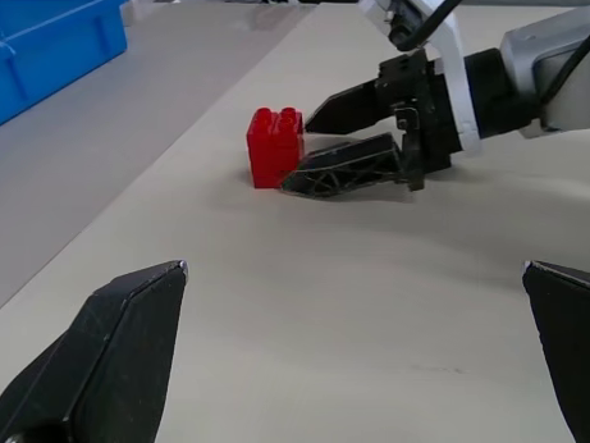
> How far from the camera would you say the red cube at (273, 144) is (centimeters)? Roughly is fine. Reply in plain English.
It's about 31 cm away.
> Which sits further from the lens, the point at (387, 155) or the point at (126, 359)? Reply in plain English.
The point at (387, 155) is farther.
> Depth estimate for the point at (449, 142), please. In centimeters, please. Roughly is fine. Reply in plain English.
It's roughly 28 cm from the lens.
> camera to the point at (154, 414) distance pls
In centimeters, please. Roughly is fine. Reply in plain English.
I'd estimate 8 cm.
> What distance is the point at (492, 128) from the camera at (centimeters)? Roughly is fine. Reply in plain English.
Its depth is about 28 cm.
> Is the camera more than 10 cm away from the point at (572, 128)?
Yep.
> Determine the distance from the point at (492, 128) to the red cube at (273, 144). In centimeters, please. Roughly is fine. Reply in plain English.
About 12 cm apart.
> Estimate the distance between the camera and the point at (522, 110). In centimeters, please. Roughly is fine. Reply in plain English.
That's 27 cm.
